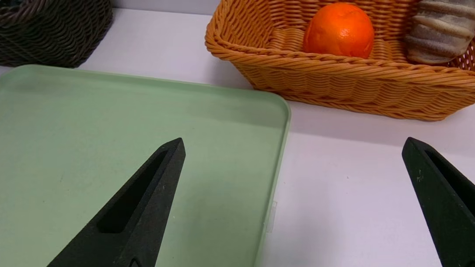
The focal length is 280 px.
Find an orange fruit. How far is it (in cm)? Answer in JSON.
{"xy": [340, 32], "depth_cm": 27.9}
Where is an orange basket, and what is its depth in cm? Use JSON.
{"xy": [381, 85], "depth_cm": 26.7}
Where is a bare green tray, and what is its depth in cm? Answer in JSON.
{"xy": [80, 123], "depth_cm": 32.8}
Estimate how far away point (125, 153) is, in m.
0.303
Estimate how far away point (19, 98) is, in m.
0.354
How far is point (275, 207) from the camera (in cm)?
26.5
